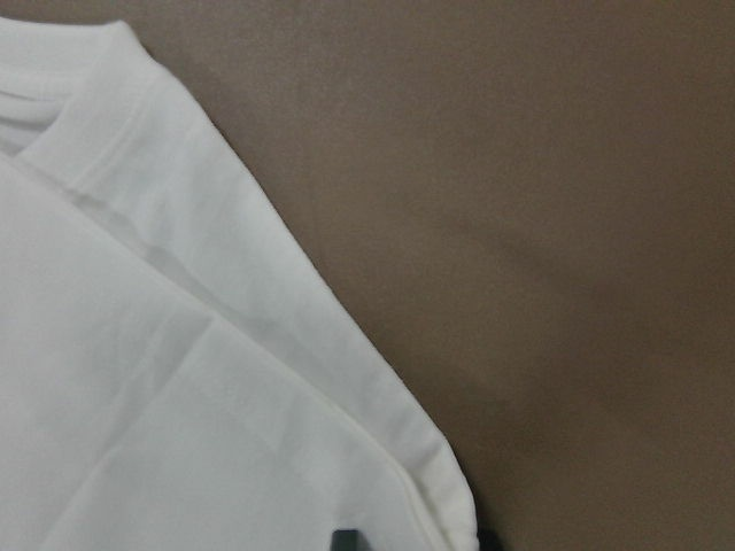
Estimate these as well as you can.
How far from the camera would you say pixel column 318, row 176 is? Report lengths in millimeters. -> 169 millimeters.
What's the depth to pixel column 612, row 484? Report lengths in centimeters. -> 14.8 centimeters.
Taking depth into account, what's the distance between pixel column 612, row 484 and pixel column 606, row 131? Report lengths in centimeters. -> 10.1 centimeters.
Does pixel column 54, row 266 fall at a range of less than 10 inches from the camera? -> Yes.
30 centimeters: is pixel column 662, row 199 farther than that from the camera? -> No.
